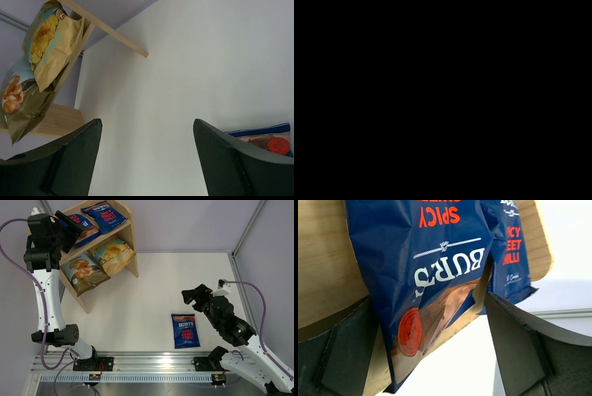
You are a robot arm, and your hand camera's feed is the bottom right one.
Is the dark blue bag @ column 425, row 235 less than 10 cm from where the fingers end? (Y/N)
Y.

